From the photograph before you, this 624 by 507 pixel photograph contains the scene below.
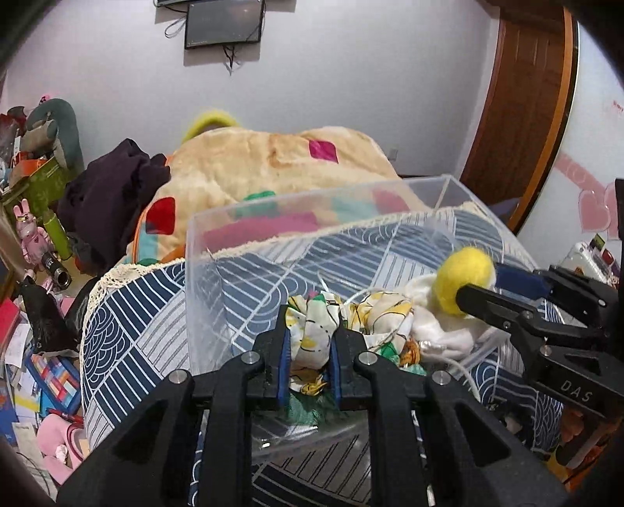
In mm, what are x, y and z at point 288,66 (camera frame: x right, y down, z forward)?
(-138, -1042, 1041)

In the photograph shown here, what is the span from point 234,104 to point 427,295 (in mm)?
1391

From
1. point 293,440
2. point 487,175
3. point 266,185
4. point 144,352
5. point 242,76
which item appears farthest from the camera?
point 487,175

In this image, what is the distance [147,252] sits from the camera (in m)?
0.397

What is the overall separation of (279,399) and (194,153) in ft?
2.194

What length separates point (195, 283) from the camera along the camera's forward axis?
4.87 inches

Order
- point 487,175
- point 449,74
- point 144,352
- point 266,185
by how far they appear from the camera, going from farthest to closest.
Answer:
point 487,175 > point 449,74 > point 266,185 > point 144,352

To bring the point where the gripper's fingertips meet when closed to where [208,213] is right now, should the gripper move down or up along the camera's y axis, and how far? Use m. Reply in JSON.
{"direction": "up", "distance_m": 0.063}

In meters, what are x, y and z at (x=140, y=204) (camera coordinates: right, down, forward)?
(-0.406, -0.114, 0.452)

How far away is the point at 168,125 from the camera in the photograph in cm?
104.2

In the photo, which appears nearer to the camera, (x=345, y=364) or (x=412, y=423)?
(x=412, y=423)

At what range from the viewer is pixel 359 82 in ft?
4.011

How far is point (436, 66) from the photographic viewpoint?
47.22 inches

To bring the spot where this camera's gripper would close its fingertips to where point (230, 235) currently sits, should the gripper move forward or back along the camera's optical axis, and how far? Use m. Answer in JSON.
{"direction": "forward", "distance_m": 0.056}

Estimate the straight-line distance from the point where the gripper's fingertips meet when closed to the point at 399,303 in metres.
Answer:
0.049

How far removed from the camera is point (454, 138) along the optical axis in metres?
1.735

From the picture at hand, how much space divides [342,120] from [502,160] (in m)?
1.424

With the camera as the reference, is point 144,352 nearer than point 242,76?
Yes

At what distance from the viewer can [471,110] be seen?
1545 mm

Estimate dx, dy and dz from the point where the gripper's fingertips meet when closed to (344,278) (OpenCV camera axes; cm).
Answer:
(2.9, -1.2, 8.5)

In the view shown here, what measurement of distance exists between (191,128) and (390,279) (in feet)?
4.560

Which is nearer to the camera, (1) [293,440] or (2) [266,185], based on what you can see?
(1) [293,440]

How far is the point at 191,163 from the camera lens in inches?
21.41

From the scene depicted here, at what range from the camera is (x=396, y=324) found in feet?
0.368

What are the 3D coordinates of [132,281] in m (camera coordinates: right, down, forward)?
(-0.190, 0.031, 0.201)

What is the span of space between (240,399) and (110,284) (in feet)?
0.892
